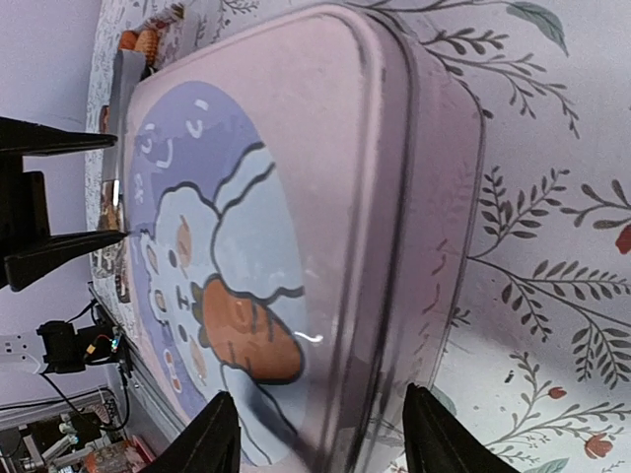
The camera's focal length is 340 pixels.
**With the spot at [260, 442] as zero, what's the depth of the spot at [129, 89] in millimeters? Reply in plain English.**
143 mm more distance.

